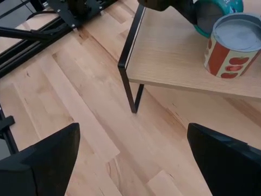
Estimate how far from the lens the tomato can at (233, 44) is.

around 21.5 cm

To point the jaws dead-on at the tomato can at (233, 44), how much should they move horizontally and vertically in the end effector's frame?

right: 12.8 cm, up: 4.3 cm

